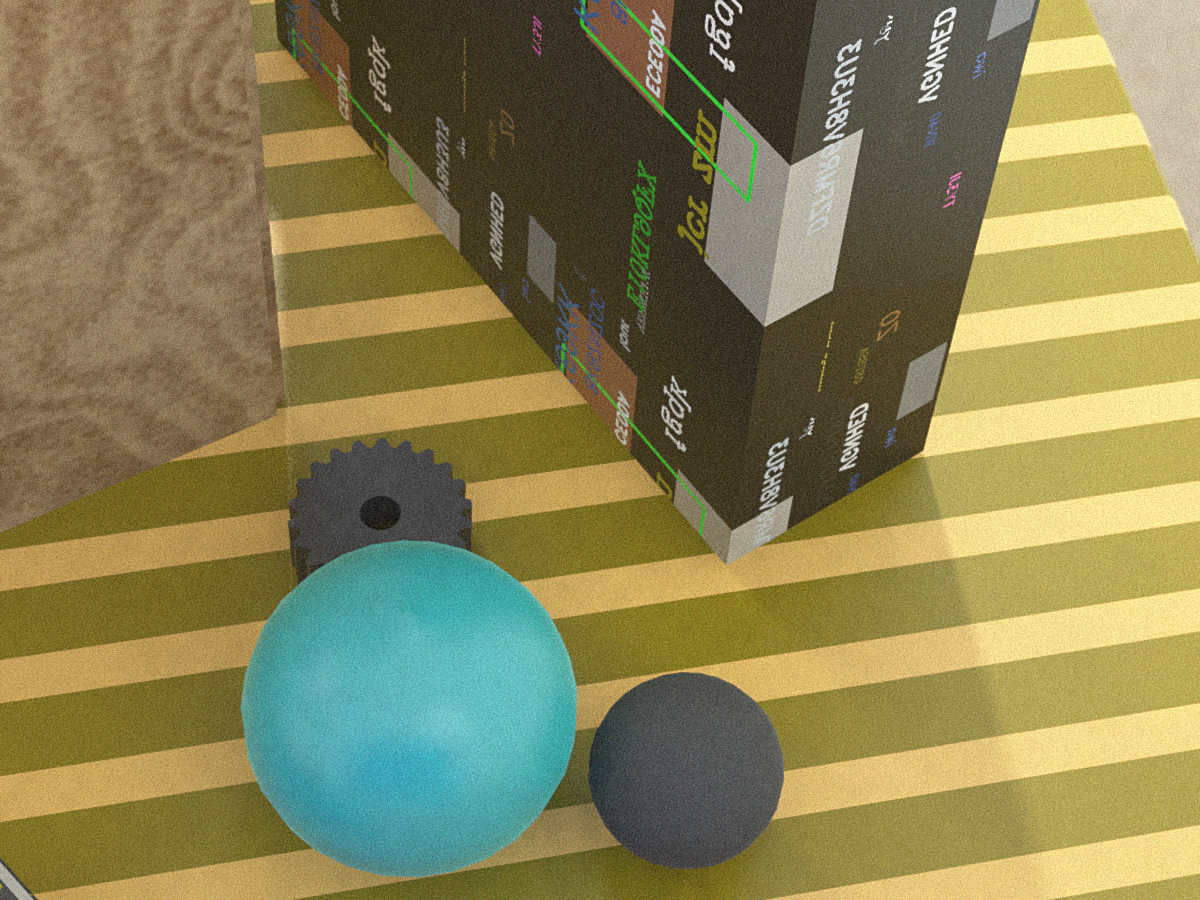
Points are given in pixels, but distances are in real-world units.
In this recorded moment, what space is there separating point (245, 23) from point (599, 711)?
16.5 centimetres

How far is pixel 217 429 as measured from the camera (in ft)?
1.928

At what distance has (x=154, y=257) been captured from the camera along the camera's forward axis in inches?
20.89

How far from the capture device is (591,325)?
1.896ft

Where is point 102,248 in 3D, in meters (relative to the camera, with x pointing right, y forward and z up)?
(-0.100, 0.520, 0.041)

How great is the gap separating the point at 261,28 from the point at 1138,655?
0.904 feet

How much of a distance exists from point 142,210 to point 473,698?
12.1cm

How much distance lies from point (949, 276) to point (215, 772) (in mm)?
186

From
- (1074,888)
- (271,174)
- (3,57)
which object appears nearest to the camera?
(3,57)

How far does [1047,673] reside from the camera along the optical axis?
1.855 ft

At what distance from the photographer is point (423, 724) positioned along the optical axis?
1.580ft

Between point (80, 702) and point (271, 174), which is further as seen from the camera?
point (271, 174)

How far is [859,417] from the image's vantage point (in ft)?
1.847

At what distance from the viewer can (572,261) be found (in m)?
0.570

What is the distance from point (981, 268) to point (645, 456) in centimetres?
10.5

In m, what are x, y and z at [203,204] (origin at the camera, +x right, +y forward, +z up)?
(-0.081, 0.526, 0.050)

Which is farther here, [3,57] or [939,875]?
[939,875]

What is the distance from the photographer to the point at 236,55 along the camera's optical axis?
19.62 inches

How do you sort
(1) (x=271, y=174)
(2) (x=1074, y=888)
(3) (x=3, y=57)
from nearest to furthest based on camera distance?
(3) (x=3, y=57) → (2) (x=1074, y=888) → (1) (x=271, y=174)

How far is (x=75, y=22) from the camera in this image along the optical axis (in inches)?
18.48

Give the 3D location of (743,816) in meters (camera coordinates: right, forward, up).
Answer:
(0.028, 0.510, -0.072)

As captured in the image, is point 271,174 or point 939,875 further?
point 271,174

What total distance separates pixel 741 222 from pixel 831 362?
0.053 meters
